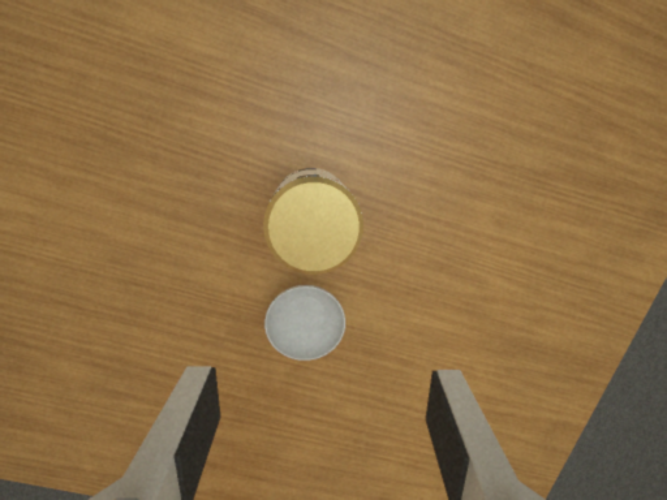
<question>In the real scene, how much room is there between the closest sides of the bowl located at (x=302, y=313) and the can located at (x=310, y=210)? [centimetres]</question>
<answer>3.9</answer>
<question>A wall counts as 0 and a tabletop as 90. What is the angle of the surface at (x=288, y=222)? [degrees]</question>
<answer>90</answer>
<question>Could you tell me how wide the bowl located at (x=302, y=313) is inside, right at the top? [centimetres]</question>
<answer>7.8</answer>
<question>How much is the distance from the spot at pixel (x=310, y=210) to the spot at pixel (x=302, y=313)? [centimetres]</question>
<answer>16.8</answer>
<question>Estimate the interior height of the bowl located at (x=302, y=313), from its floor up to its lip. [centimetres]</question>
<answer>2.4</answer>
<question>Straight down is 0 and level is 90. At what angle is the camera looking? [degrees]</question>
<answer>16</answer>
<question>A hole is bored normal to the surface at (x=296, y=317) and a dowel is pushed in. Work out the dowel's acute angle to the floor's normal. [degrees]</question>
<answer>0</answer>
